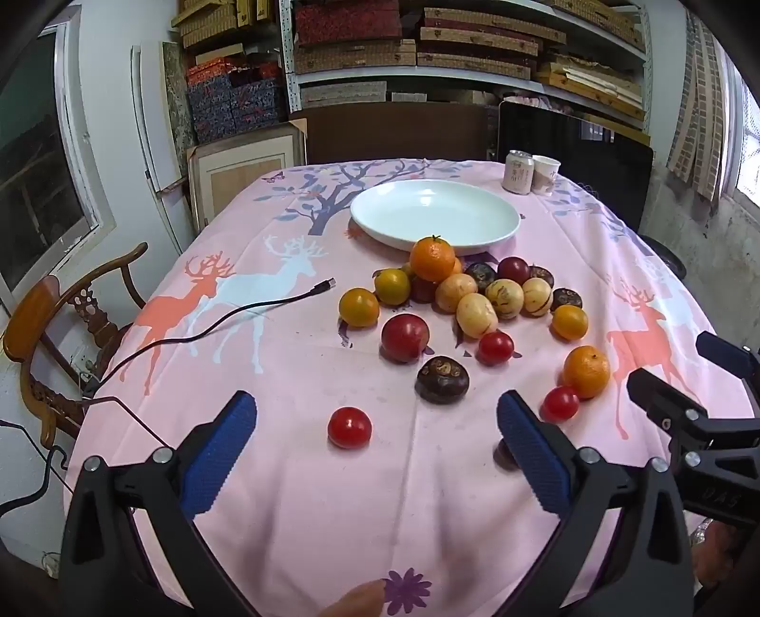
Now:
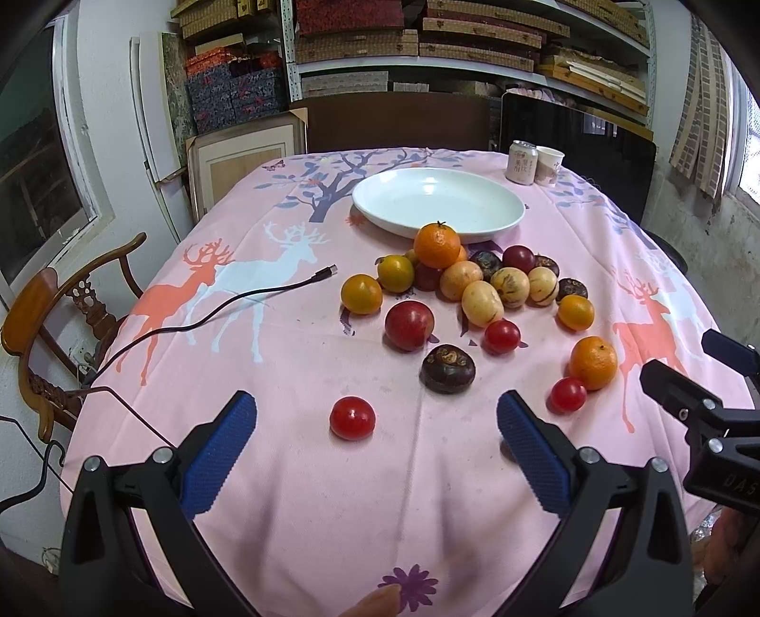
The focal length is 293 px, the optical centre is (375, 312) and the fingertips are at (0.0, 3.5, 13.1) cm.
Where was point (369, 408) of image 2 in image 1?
[366, 418]
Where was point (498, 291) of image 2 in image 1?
[492, 303]
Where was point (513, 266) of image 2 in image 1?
[507, 278]
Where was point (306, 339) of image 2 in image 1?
[304, 350]
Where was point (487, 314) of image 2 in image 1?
[481, 326]
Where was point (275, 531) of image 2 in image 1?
[275, 537]
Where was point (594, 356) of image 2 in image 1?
[587, 365]
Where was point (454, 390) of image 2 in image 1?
[448, 400]
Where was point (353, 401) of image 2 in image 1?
[350, 411]
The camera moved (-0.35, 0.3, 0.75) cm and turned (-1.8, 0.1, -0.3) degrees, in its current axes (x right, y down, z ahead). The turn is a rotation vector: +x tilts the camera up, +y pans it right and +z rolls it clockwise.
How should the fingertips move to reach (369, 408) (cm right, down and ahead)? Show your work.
Same point in image 1: (366, 418)
Lens distortion: small
With the camera's turn undone = (366, 418) rotated by (1.8, -0.1, 0.3) degrees = (365, 408)
Shift in x = 365 - 369 = -4 px, too small to triangulate
Depth: about 19.1 cm
Right of the camera: about -0.4 cm
Down from the camera: about 6.5 cm
Offset = (right, down, depth) - fingertips = (-0.4, 6.5, 19.1) - (0.0, 3.5, 13.1) = (-0.4, 3.0, 6.0) cm
Is that point where the fingertips would close? no
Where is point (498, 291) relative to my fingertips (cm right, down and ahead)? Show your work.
Same point in image 1: (492, 303)
Lens distortion: small
With the camera's turn undone = (492, 303) rotated by (1.8, -0.1, 0.3) degrees = (492, 294)
Shift in x = 492 - 498 = -6 px, too small to triangulate
Depth: about 26.8 cm
Right of the camera: about 12.0 cm
Down from the camera: about -2.1 cm
Offset = (right, down, depth) - fingertips = (12.0, -2.1, 26.8) - (0.0, 3.5, 13.1) = (12.0, -5.6, 13.7) cm
Is that point where the fingertips would close? no
